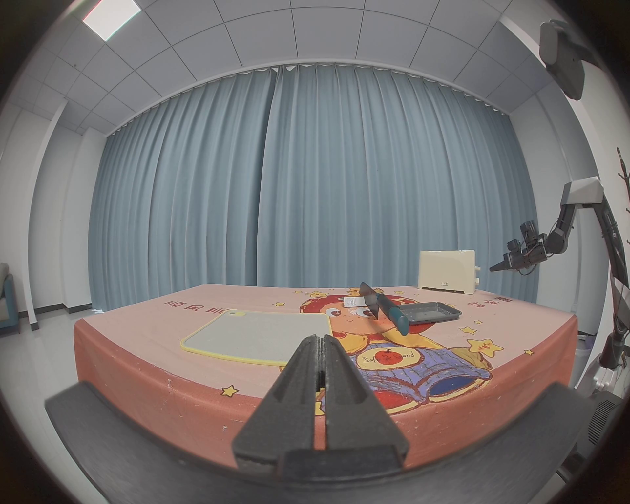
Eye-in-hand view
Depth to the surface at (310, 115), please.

119.9cm

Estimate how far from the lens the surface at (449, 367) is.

16.4cm

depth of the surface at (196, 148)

120.4cm

